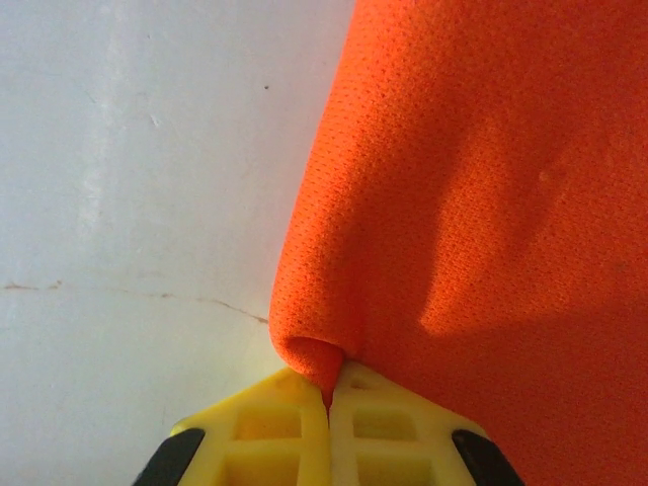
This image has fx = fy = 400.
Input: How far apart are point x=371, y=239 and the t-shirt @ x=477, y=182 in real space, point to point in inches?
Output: about 0.9 inches
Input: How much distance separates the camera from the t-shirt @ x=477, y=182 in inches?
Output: about 3.0 inches
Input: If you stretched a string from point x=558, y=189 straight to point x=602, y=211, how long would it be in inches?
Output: about 0.4 inches
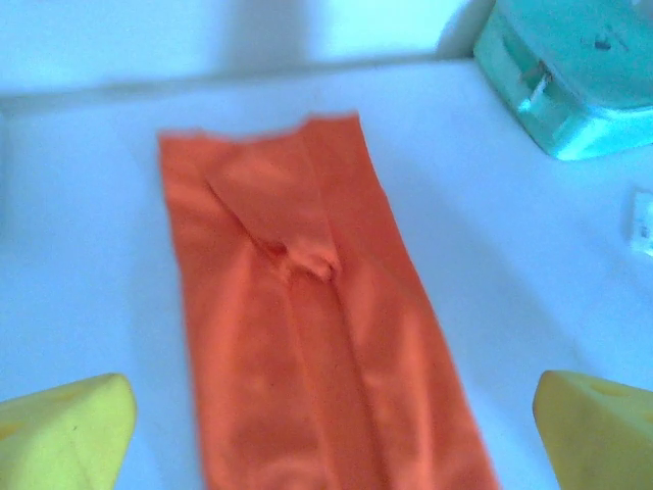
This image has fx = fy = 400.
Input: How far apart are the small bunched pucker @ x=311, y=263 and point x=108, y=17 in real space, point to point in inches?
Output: about 14.2 inches
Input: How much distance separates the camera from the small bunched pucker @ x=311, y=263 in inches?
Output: about 15.7 inches
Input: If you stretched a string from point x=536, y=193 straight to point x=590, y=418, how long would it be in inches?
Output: about 19.2 inches
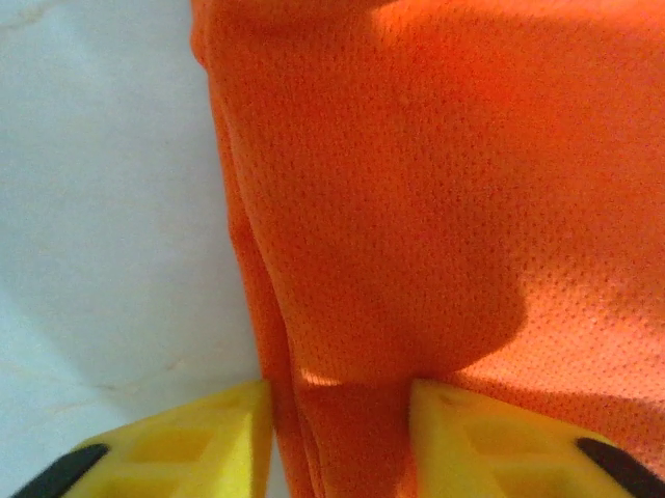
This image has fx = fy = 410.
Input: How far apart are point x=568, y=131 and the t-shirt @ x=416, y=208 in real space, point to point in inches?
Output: about 1.5 inches
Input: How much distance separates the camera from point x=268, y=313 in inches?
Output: about 3.5 inches
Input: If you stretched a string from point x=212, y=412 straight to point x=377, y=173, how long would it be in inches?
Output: about 2.2 inches
